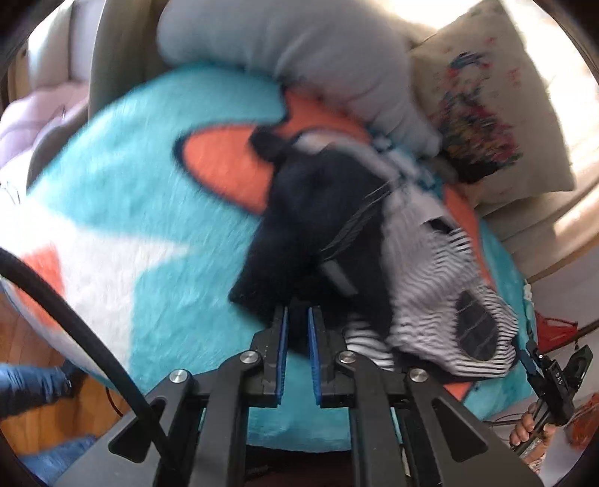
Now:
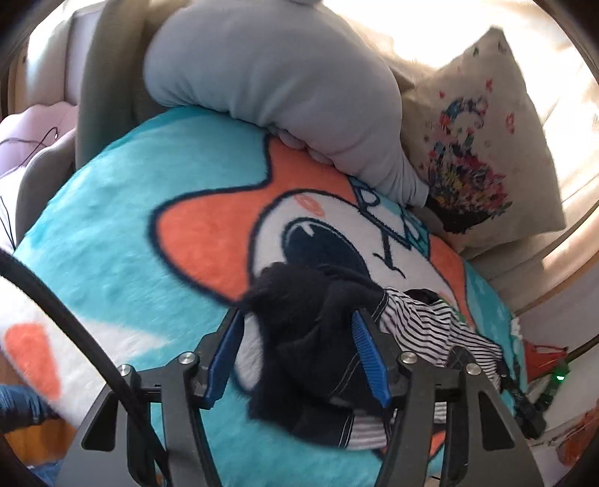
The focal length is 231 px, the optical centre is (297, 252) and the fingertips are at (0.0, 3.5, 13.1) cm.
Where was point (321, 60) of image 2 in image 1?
[331, 16]
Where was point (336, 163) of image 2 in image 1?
[350, 110]
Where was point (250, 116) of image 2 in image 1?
[267, 66]
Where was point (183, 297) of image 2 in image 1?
[207, 208]
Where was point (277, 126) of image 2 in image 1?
[293, 75]
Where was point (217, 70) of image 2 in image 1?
[233, 25]
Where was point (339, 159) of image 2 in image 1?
[354, 106]
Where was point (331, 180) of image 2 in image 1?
[347, 123]
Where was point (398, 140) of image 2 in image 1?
[408, 90]
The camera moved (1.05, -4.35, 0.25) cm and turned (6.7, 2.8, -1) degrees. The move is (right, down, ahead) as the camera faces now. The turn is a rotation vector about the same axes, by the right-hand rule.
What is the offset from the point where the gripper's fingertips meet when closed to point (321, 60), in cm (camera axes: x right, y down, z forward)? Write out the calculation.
In image 1: (331, 16)
Lens distortion: too large to triangulate
Depth ~ 17.4 cm
Right of the camera ~ 2.4 cm
Down from the camera ~ -19.5 cm
From the fingertips = (right, down, depth) - fingertips = (2.4, -19.5, 17.4) - (0.0, 3.5, 13.1) = (2.4, -23.0, 4.3) cm
Is that point where the fingertips would close? no
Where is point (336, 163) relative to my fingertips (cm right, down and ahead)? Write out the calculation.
In image 1: (350, 110)
Lens distortion: too large to triangulate
Depth ~ 29.9 cm
Right of the camera ~ 5.3 cm
Down from the camera ~ -12.3 cm
From the fingertips = (right, down, depth) - fingertips = (5.3, -12.3, 29.9) - (0.0, 3.5, 13.1) = (5.3, -15.8, 16.8) cm
Is that point where the fingertips would close? no
